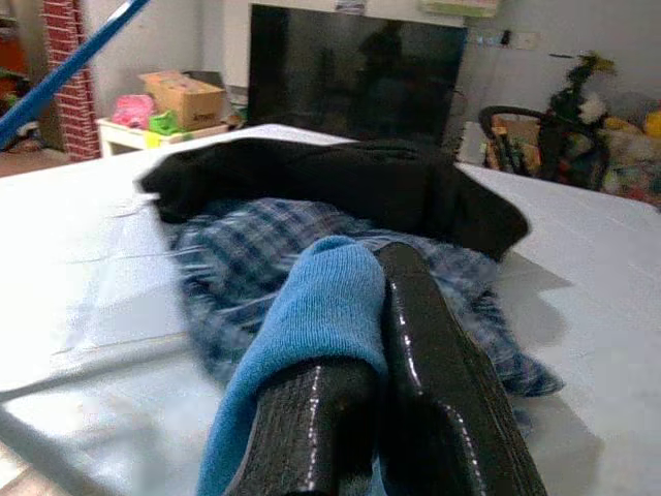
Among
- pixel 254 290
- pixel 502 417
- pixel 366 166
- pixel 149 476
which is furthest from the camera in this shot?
pixel 366 166

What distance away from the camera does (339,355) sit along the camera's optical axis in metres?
0.06

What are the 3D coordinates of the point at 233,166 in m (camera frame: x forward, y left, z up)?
(0.324, 0.074, 0.059)

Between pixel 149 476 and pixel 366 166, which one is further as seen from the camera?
pixel 366 166

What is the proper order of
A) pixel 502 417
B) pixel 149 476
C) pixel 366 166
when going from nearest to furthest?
1. pixel 502 417
2. pixel 149 476
3. pixel 366 166

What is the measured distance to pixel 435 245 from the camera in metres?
0.30

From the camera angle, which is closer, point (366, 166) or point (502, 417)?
point (502, 417)

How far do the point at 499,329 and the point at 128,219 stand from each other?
0.34 metres

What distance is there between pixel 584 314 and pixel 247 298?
0.959ft

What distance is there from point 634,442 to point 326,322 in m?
0.28

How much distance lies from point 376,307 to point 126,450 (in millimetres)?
188

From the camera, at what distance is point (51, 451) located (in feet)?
0.65

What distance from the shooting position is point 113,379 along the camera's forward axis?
9.26 inches

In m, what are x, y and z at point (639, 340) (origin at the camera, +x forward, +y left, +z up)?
(0.339, -0.251, -0.079)

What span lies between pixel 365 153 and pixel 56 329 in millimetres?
248

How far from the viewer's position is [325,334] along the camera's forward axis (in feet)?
0.20

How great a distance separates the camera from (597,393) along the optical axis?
0.909 ft

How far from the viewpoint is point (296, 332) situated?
0.06 meters

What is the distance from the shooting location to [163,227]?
0.40 m

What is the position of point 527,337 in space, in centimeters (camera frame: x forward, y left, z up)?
(32.1, -15.1, -7.2)

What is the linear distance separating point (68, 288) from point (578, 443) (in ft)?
1.14

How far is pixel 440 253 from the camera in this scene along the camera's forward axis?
0.29 meters

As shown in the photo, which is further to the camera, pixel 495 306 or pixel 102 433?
pixel 495 306
